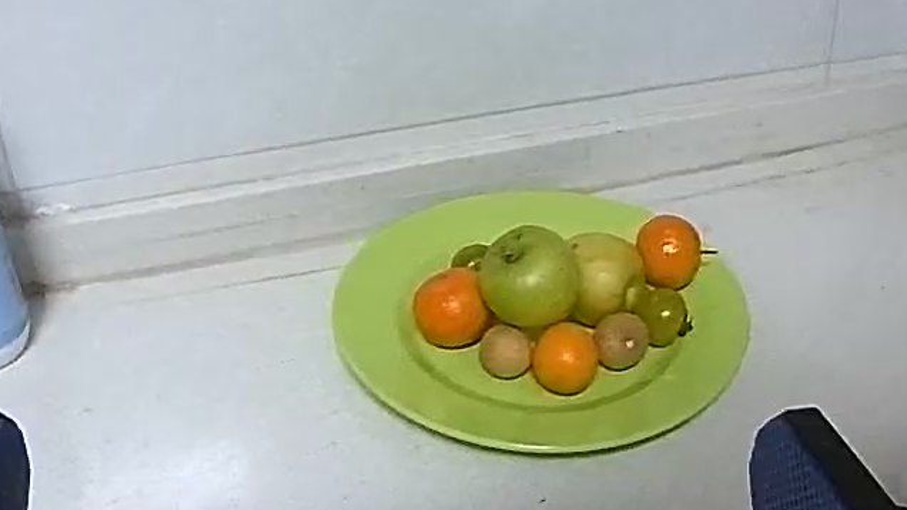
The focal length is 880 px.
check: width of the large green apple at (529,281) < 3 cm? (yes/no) No.
